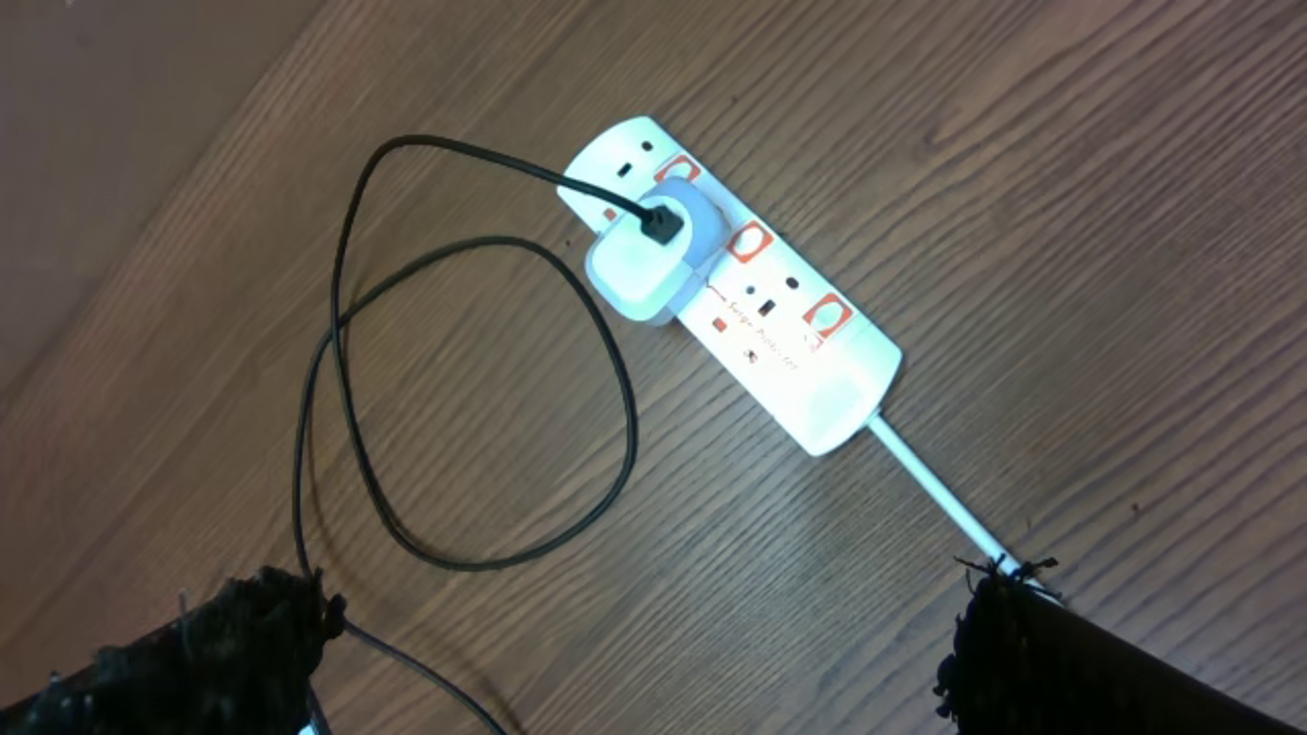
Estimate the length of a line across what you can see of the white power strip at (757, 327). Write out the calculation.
Real span ≈ 29.9 cm
Endpoints: (576, 159), (1016, 567)
Span in pixels = √((1016 - 576)² + (567 - 159)²) = 600 px
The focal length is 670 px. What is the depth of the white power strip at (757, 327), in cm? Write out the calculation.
Distance = focal length × real span / span in pixels = 670 × 29.9 / 600 = 33.4 cm
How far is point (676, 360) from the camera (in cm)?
36.3
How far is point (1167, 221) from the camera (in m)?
0.293
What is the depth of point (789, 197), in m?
0.350
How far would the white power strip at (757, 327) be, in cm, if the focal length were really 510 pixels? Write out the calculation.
Distance = focal length × real span / span in pixels = 510 × 29.9 / 600 = 25.4 cm
